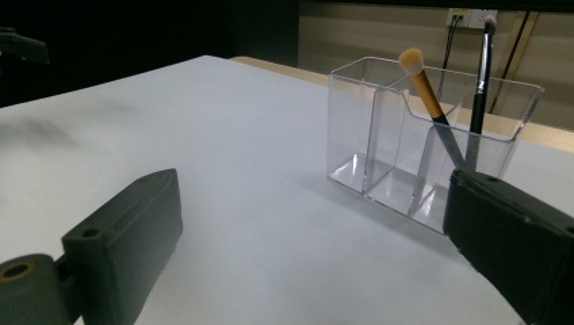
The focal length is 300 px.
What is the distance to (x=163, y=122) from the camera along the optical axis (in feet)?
1.310

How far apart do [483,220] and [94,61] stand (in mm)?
982

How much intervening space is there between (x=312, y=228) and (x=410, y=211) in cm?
7.6

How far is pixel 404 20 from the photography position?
1.373m

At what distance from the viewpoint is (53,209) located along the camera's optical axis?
0.260m

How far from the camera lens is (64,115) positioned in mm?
434

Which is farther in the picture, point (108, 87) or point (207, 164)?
point (108, 87)

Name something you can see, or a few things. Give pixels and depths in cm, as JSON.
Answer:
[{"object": "tan-tipped brush", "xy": [423, 88], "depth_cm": 16.7}, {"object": "black brush", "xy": [482, 75], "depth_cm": 19.5}]

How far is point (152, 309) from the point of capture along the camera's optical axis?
17.8cm

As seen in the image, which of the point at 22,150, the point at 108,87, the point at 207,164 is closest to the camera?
the point at 207,164

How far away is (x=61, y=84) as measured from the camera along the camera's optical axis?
769mm

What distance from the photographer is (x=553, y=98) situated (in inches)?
44.83

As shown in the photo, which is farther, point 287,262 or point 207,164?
point 207,164

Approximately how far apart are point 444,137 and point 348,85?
0.075 meters

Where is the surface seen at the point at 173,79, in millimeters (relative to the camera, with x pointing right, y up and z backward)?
(-213, 156, -554)

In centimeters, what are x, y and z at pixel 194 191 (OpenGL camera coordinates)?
(-8.5, -2.8, -27.2)

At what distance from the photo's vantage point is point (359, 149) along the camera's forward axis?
23.5 centimetres

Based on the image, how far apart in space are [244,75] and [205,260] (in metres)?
0.419
